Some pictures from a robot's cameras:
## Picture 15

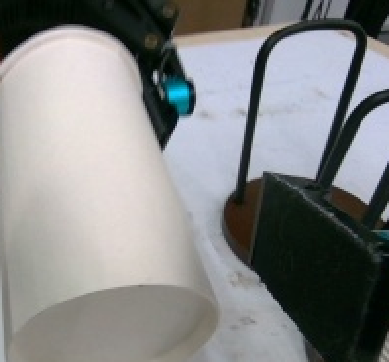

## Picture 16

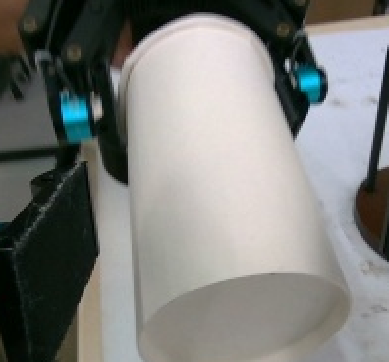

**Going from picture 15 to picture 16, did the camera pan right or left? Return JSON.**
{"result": "left"}

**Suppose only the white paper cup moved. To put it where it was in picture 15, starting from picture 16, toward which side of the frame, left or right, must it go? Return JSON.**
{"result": "left"}

